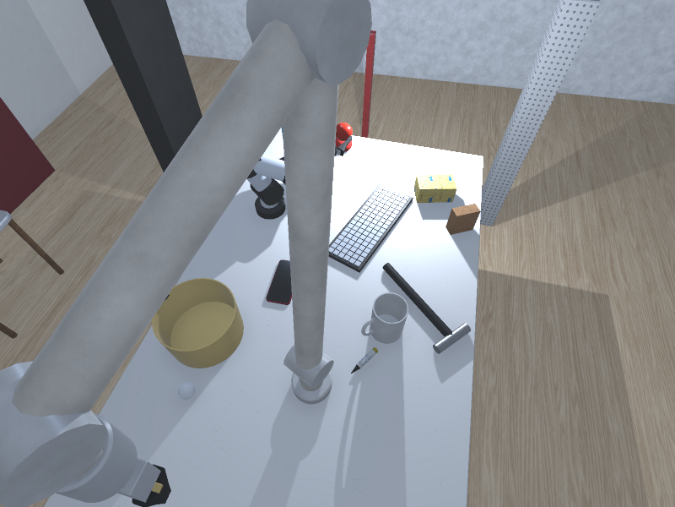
The camera sees the point at (259, 163) at a depth of 1088 mm.
Between the box @ (462, 219) and the point at (605, 474), the greater distance from the camera belongs to the point at (605, 474).
From the lens, the pot @ (199, 323) is about 1055 mm away.
The point at (492, 206) sits deeper in the scene than the point at (179, 307), by 1162 mm.
